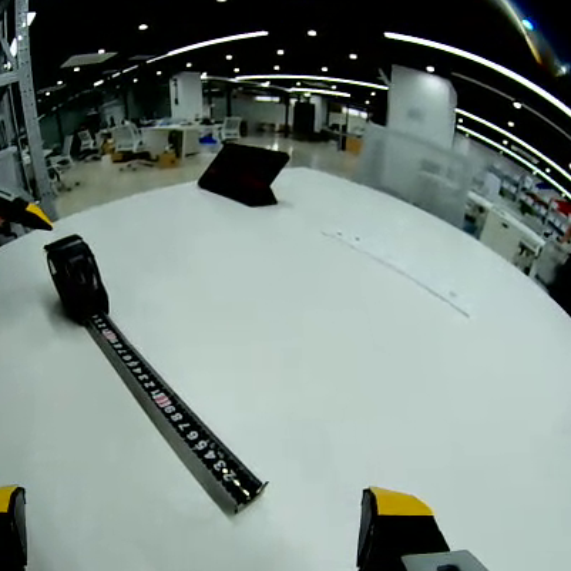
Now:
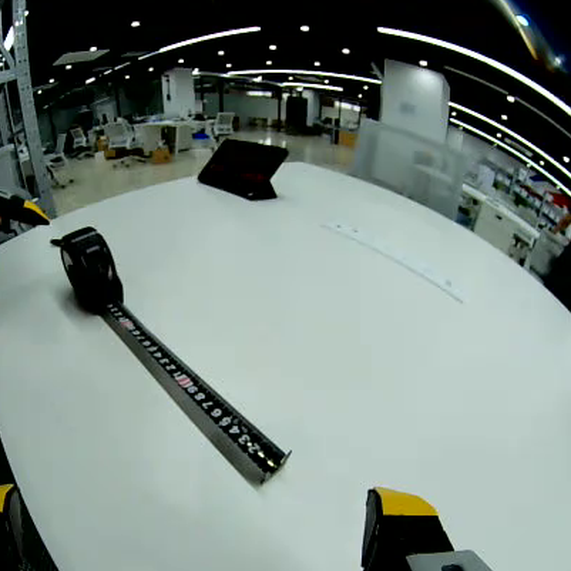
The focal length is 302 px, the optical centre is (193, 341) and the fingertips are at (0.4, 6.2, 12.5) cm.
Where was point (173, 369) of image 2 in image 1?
[151, 386]
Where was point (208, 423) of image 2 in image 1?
[183, 446]
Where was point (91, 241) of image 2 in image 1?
[75, 250]
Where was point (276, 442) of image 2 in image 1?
[252, 470]
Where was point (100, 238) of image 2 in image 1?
[85, 247]
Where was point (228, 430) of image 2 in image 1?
[203, 455]
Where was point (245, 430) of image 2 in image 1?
[221, 456]
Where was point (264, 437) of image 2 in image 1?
[240, 464]
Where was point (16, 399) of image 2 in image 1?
out of view
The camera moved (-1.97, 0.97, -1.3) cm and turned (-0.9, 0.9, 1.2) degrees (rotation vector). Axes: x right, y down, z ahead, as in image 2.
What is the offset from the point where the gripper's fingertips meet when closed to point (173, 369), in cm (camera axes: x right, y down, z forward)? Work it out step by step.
Match in image 1: (151, 386)
Lens distortion: small
Without the rotation = (151, 386) rotated by (0.9, -0.9, -1.2) degrees = (147, 382)
Parallax in x = 147 - 173 = -26 px
Pixels from centre = 147 - 193 = -46 px
Depth = (focal length * move right - pixels from centre * move ahead) / parallax = (302 * (-1.97) - (-46) * (-1.3)) / (-26) = (-594.94 - 59.8) / (-26) = -654.74 / (-26) = 25.2 cm
Right of the camera = (x - centre x) * depth / focal length = (173 - 193) * 25.2 / 302 = -1.7 cm
Down from the camera = (y - centre y) * depth / focal length = (369 - 341) * 25.2 / 302 = 2.3 cm
From the fingertips = (right, down, depth) - fingertips = (-1.7, 2.3, 25.2) - (0.4, 6.2, 12.5) = (-2.1, -3.9, 12.7) cm
If I closed now, would that point be between the fingertips? no
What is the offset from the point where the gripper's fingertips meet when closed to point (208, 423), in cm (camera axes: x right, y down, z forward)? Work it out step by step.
Match in image 1: (183, 446)
Lens distortion: small
Without the rotation = (183, 446) rotated by (0.9, -0.9, -1.2) degrees = (180, 441)
Parallax in x = 180 - 208 = -28 px
Pixels from centre = 180 - 193 = -13 px
Depth = (focal length * move right - pixels from centre * move ahead) / parallax = (302 * (-1.97) - (-13) * (-1.3)) / (-28) = (-594.94 - 16.9) / (-28) = -611.84 / (-28) = 21.9 cm
Right of the camera ~ 1.1 cm
Down from the camera ~ 6.2 cm
From the fingertips = (right, down, depth) - fingertips = (1.1, 6.2, 21.9) - (0.4, 6.2, 12.5) = (0.7, 0.0, 9.4) cm
If I closed now, would that point be between the fingertips? no
